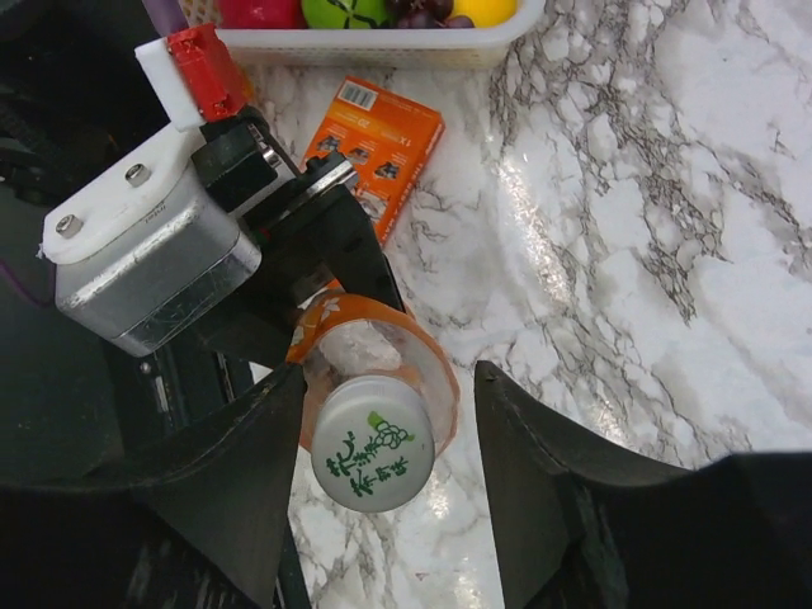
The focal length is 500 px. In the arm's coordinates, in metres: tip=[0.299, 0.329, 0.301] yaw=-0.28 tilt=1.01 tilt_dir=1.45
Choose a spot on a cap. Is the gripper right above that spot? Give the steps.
Cap: at (373, 440)
Where the gripper would land: (389, 373)
Offset right in the image ~ 0.005 m, ignoring height (the point only appears left of the landing spot because of the viewpoint)
Offset up in the image ~ -0.015 m
Image right, in the arm's axes = (cos(yaw), sin(yaw)) = (cos(-0.28), sin(-0.28)) = (0.961, -0.276)
Image up, in the arm's axes = (-sin(yaw), cos(yaw)) = (0.276, 0.961)
Move = offset right * image right + offset up * image up = 0.005 * (0.961, -0.276) + (-0.015) * (0.276, 0.961) = (0.001, -0.016) m
New position = tip + move = (0.299, 0.329) + (0.001, -0.016) = (0.300, 0.313) m
Length of the move = sqrt(0.001**2 + (-0.016)**2) = 0.016 m
Lined up (within 0.02 m)? 0.016 < 0.02, so yes
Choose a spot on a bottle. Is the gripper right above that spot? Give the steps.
Bottle: at (382, 400)
Where the gripper would land: (389, 373)
Offset right in the image ~ 0.008 m
Offset up in the image ~ -0.006 m
Image right, in the arm's axes = (cos(yaw), sin(yaw)) = (cos(-0.28), sin(-0.28)) = (0.961, -0.276)
Image up, in the arm's axes = (-sin(yaw), cos(yaw)) = (0.276, 0.961)
Move = offset right * image right + offset up * image up = 0.008 * (0.961, -0.276) + (-0.006) * (0.276, 0.961) = (0.006, -0.008) m
New position = tip + move = (0.299, 0.329) + (0.006, -0.008) = (0.305, 0.321) m
Length of the move = sqrt(0.006**2 + (-0.008)**2) = 0.010 m
Lined up (within 0.02 m)? 0.010 < 0.02, so yes
